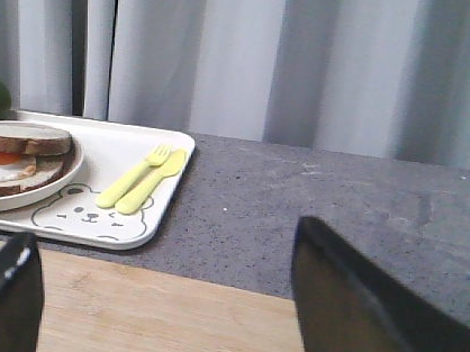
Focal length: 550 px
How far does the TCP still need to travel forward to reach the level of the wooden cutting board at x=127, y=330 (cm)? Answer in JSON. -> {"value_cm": 21.4}
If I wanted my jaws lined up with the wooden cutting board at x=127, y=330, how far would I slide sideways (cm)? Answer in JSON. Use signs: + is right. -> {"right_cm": -2.8}
